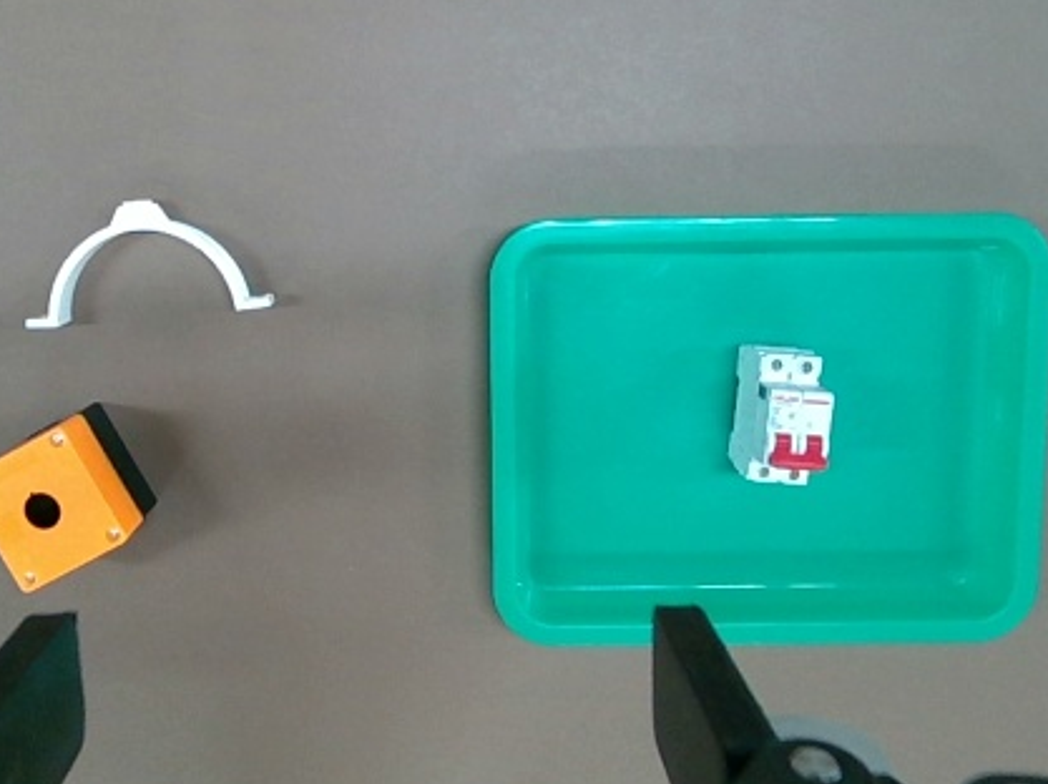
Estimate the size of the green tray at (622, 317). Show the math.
True size ~ 33.0 cm
Opposite edges: (493, 428), (1046, 428)
Apparent size = 1046 - 493 = 553 px
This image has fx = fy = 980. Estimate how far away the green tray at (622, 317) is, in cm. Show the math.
Distance = focal length * true size / apparent size = 980 * 33.0 / 553 = 58.5 cm
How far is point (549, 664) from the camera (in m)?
0.631
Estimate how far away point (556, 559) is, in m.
0.623
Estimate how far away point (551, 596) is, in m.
0.614
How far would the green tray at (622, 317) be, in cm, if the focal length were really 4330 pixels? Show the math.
Distance = focal length * true size / apparent size = 4330 * 33.0 / 553 = 258.4 cm
